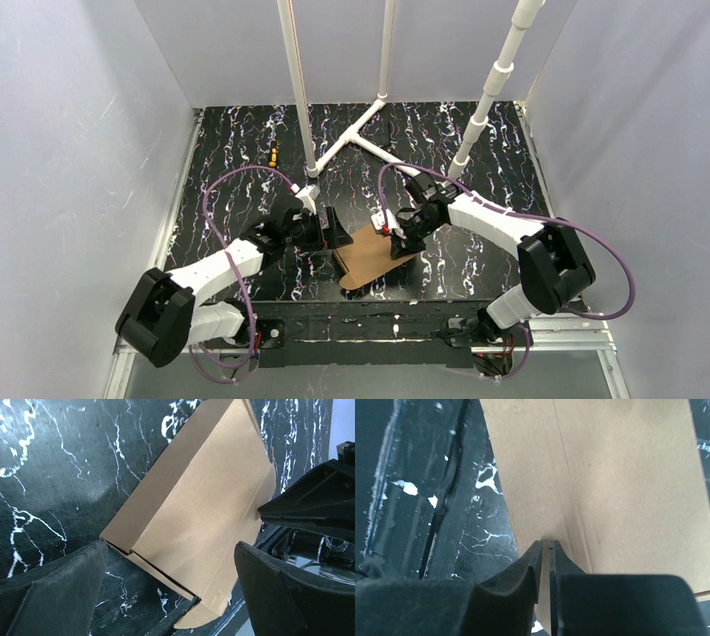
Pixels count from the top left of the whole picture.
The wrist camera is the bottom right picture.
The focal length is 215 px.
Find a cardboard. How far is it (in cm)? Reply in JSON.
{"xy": [627, 473], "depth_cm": 14.7}
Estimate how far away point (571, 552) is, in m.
0.15
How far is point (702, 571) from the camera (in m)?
0.15
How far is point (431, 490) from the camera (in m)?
0.22
